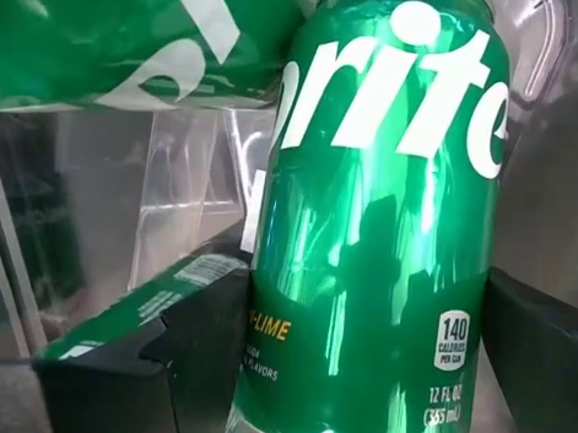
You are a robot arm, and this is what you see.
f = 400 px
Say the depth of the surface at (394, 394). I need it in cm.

7.7cm

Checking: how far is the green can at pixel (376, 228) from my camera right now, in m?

0.078m

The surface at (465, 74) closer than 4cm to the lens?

no

